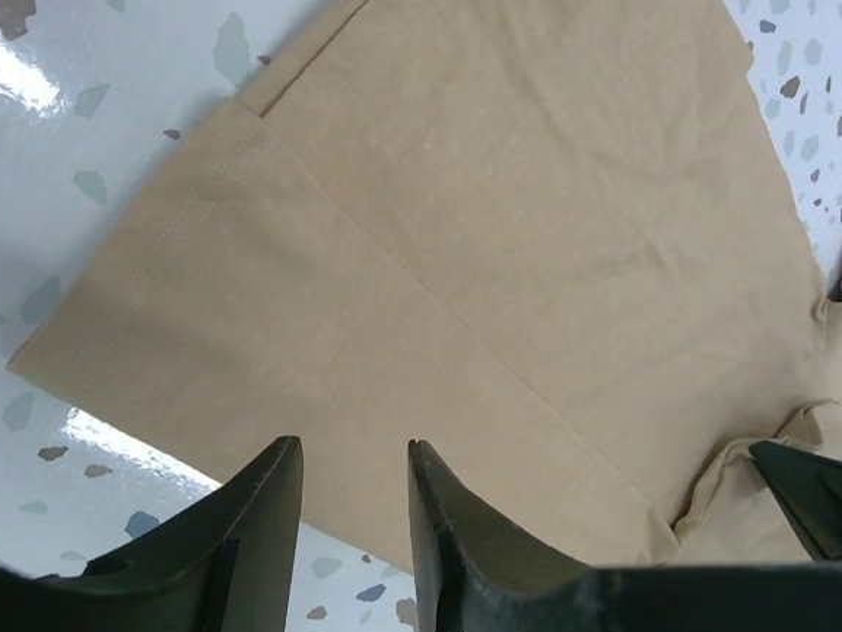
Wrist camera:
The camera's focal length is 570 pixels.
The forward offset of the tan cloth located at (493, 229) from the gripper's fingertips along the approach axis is 138 millimetres.
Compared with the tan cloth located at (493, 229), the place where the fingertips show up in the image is lower.
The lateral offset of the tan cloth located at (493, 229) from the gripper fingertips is 60 millimetres right.
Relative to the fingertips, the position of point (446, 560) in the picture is lower.
